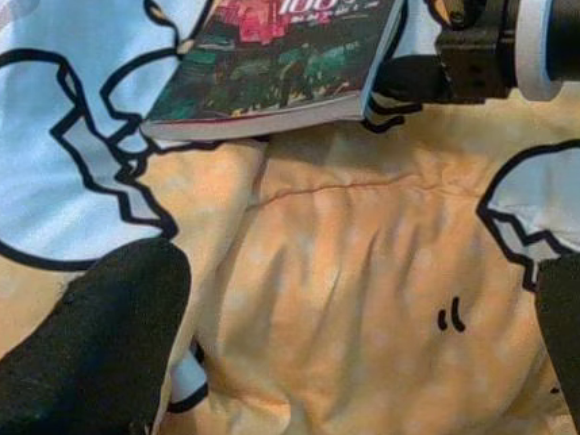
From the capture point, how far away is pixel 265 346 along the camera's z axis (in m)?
0.320

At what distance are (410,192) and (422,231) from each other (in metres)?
0.026

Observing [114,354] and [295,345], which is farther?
[295,345]

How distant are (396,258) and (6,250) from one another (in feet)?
0.685

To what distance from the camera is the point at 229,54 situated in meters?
0.382

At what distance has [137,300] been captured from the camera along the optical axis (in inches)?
3.15

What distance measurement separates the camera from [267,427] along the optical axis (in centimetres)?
31.4

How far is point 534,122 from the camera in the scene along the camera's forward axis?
353 millimetres

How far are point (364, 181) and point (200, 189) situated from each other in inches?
3.95

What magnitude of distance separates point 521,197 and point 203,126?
0.660 feet

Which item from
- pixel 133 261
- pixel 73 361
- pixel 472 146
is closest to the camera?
pixel 73 361

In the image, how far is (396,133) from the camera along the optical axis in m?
0.357

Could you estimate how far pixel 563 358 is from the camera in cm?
9.1

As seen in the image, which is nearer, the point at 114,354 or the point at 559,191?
the point at 114,354

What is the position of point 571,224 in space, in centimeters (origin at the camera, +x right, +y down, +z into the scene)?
(17.4, 0.5, 33.4)

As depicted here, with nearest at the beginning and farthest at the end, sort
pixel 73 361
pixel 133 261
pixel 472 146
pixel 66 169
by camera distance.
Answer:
pixel 73 361
pixel 133 261
pixel 66 169
pixel 472 146

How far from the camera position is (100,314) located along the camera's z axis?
0.242 ft

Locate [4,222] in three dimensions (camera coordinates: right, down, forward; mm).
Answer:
(-139, 3, 275)

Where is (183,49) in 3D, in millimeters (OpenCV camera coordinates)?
(-76, -120, 401)

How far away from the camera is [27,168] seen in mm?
289

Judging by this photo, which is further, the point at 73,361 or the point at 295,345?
the point at 295,345

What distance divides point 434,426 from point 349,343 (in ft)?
0.278

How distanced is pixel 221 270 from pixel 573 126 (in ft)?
0.799
